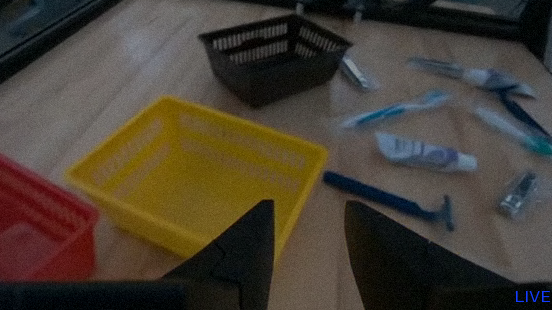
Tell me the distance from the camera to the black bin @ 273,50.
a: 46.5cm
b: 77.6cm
a
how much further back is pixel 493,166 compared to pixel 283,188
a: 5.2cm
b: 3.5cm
a
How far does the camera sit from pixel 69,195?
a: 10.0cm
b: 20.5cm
b
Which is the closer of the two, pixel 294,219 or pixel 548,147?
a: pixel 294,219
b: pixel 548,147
a
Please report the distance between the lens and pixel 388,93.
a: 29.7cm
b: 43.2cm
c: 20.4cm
b
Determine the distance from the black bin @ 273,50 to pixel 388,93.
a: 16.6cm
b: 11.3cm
a
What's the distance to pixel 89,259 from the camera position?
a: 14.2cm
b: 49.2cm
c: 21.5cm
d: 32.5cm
c
